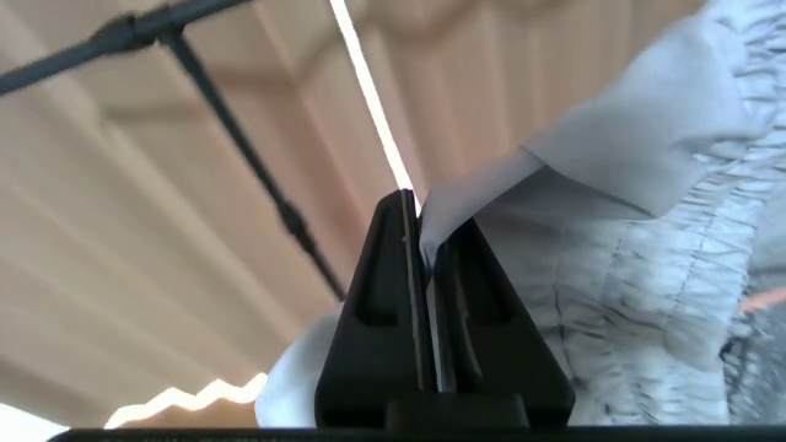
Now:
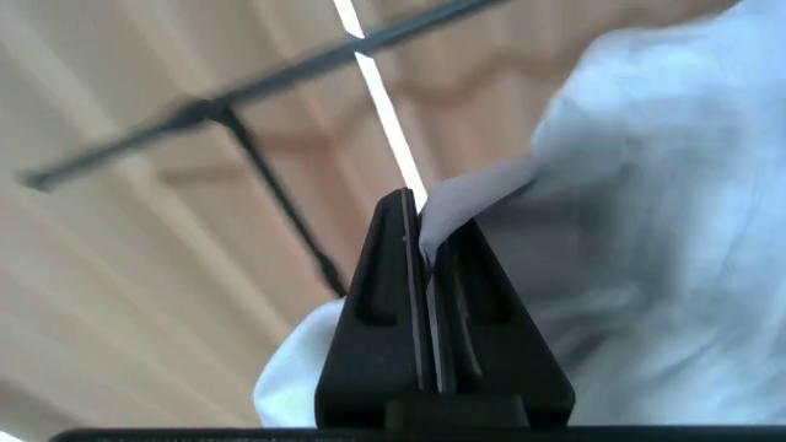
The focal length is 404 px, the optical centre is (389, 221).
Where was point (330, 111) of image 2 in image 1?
[293, 44]
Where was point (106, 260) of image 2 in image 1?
[50, 206]
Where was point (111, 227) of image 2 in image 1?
[53, 170]
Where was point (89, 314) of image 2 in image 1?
[37, 264]
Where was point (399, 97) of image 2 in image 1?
[367, 30]
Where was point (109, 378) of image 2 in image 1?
[67, 330]
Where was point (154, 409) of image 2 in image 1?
[117, 360]
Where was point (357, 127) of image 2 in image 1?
[322, 62]
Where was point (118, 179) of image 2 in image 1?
[58, 115]
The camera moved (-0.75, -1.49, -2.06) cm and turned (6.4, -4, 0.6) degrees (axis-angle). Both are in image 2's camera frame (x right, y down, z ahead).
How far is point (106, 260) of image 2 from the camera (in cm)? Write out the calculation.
In image 1: (50, 206)
Lens distortion: small
Corrected for the turn = (50, 206) rotated by (-6.4, 4, -0.6) degrees = (95, 254)
Shift in x = 95 - 106 = -11 px
Pixels from centre = 95 - 389 = -294 px
Depth = (focal length × move right - pixels from centre × move ahead) / shift = (404 × (-0.75) - (-294) × (-2.06)) / (-11) = (-303 - 605.64) / (-11) = -908.64 / (-11) = 82.6 cm
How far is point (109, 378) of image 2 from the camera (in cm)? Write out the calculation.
In image 1: (67, 330)
Lens distortion: small
Corrected for the turn = (67, 330) rotated by (-6.4, 4, -0.6) degrees = (102, 376)
Shift in x = 102 - 109 = -7 px, too small to triangulate
Depth by eye ≈ 107.9 cm
